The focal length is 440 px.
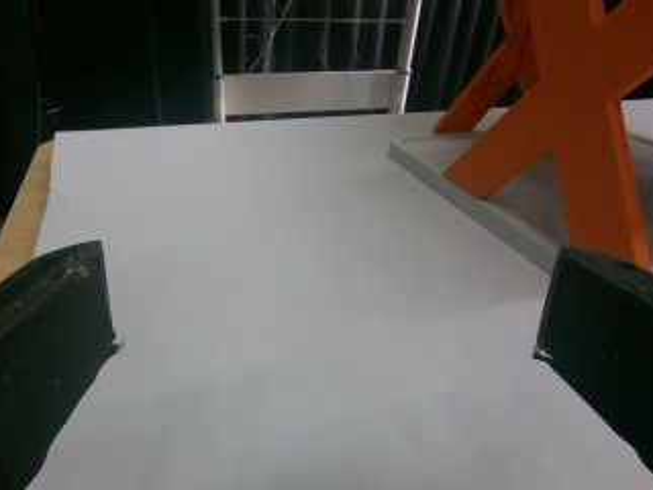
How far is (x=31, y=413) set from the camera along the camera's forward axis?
6.3cm

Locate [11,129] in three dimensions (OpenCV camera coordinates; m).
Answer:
(-0.942, -0.345, 1.231)

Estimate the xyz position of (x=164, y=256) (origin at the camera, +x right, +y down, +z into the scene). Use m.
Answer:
(-0.084, 0.006, 0.221)

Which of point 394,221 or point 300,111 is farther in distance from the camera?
point 300,111

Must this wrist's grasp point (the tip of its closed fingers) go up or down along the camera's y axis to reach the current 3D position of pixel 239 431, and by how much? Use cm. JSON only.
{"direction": "down", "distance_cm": 5.3}

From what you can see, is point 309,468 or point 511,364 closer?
point 309,468

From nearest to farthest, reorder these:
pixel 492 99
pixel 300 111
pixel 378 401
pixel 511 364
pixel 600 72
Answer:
pixel 378 401 < pixel 511 364 < pixel 600 72 < pixel 492 99 < pixel 300 111

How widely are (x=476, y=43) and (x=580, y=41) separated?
252.4cm

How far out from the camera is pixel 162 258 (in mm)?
218

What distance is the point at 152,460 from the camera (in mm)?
129

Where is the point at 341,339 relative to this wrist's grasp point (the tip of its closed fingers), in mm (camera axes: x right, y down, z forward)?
(7, 31, 68)

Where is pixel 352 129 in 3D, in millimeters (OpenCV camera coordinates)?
(23, -108, 419)

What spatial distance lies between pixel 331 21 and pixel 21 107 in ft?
4.509

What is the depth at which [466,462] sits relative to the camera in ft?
0.464

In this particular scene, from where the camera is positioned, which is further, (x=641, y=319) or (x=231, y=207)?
(x=231, y=207)

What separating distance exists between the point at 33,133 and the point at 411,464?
150.1 cm

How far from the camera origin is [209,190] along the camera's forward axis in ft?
0.944

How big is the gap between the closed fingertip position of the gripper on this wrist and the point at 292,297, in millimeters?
90

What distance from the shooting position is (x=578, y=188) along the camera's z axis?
0.217m

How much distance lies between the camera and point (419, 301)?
0.209m

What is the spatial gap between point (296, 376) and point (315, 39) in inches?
83.50

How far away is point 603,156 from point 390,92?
72.04 inches

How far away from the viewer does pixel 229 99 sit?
5.512ft

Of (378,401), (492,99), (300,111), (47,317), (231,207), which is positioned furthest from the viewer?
(300,111)

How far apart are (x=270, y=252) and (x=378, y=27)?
217.9 cm

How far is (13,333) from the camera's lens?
0.059 m

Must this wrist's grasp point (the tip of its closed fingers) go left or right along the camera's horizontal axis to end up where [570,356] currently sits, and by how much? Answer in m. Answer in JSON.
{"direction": "right", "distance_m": 0.048}
